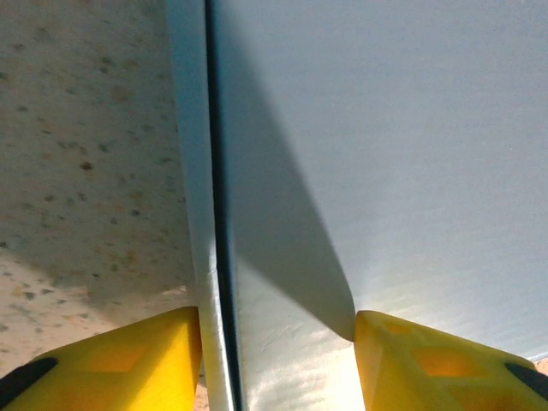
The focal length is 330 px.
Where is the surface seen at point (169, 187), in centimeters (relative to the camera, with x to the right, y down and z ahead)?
(-3.0, -0.5, 9.6)

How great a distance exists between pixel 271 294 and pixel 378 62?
0.269 ft

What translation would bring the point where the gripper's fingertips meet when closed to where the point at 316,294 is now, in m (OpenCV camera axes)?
(0.013, -0.004, 0.021)

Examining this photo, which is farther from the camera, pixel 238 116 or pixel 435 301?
pixel 435 301

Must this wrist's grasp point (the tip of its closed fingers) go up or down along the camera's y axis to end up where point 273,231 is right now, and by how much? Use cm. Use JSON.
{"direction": "up", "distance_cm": 2.6}

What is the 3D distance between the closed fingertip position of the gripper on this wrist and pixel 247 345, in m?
0.025

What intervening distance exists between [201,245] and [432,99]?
90mm

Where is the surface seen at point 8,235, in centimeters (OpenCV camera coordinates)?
(-6.9, 0.8, 8.6)

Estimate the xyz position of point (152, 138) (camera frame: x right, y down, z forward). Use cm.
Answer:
(-3.3, -1.8, 9.1)

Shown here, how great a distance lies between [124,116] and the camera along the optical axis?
8.7cm

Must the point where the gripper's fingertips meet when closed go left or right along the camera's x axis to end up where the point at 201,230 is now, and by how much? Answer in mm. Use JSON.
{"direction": "left", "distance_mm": 24}

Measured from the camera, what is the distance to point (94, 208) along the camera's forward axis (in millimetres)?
91

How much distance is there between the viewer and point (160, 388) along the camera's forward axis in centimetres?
6.4

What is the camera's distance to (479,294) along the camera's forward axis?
131 millimetres

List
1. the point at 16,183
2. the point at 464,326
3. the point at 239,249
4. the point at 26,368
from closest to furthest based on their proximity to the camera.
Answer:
the point at 26,368
the point at 16,183
the point at 239,249
the point at 464,326

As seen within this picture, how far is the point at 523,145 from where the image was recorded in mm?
123

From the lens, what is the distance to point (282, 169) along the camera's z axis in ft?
0.342

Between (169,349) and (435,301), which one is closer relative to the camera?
(169,349)

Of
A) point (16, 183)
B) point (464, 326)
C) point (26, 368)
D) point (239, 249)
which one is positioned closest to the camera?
point (26, 368)

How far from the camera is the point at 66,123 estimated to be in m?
0.083

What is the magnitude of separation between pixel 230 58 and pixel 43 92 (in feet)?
0.156

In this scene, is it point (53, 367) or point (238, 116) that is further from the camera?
point (238, 116)

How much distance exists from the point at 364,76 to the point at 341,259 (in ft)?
0.196

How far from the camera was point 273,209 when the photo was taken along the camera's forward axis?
0.106m

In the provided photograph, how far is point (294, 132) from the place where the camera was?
10.2cm

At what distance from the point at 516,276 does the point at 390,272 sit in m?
0.059

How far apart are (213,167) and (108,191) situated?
0.097 feet
